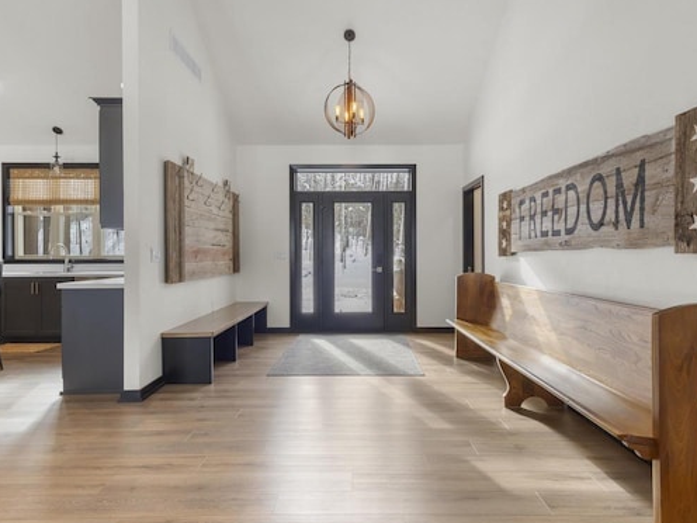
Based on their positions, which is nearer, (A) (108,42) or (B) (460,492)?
(B) (460,492)

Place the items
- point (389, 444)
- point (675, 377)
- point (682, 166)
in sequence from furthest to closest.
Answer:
point (389, 444) > point (682, 166) > point (675, 377)

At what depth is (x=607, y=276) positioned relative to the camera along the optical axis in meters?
2.69

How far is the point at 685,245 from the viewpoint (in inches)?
77.8

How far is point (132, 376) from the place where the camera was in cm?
353

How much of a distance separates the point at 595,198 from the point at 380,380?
2.35m

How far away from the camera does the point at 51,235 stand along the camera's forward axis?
257 inches

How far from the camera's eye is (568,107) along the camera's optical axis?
3.21m

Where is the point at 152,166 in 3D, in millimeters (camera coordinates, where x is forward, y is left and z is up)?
(3724, 1658, 805)

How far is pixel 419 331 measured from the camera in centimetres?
650

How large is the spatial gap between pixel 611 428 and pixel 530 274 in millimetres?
2225

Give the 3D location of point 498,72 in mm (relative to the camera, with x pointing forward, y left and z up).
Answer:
(4755, -1646, 2076)

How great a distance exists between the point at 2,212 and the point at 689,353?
8.03m

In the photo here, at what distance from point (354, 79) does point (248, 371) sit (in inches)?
145

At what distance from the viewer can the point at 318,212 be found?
6.55m

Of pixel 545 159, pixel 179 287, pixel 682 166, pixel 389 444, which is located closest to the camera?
pixel 682 166

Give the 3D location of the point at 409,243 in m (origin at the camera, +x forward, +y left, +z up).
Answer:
(6.51, -0.92, 0.26)

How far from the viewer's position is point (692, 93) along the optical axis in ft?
6.64

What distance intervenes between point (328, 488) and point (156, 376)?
90.4 inches

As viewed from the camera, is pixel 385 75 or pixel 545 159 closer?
pixel 545 159

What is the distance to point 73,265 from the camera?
6.46 metres

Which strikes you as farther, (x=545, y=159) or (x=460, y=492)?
(x=545, y=159)

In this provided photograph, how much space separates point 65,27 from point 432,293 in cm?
551
